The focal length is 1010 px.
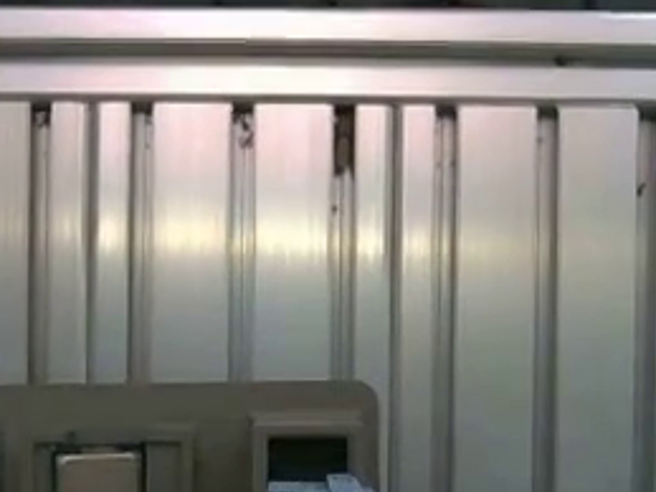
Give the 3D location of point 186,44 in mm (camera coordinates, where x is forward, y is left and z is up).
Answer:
(407, 56, 79)

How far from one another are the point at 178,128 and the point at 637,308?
0.195 metres

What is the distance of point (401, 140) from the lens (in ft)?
1.332

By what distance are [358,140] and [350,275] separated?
0.173 ft

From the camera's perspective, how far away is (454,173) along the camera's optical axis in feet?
1.336

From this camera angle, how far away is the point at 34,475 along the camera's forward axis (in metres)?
0.367

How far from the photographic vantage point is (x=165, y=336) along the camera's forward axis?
0.393m

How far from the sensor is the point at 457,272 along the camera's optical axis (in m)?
0.401

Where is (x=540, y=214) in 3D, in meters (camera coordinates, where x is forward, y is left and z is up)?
(0.410, -0.084, 0.012)

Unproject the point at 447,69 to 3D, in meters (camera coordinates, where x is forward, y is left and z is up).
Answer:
(0.410, -0.046, 0.068)

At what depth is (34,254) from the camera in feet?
1.303

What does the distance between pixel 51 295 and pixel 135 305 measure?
3.3 cm

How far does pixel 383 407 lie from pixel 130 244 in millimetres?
119

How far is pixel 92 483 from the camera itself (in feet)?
1.205

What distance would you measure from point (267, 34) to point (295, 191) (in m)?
0.063

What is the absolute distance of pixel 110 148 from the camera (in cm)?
40.1

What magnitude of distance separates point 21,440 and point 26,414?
0.041 feet

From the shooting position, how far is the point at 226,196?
40.1 centimetres
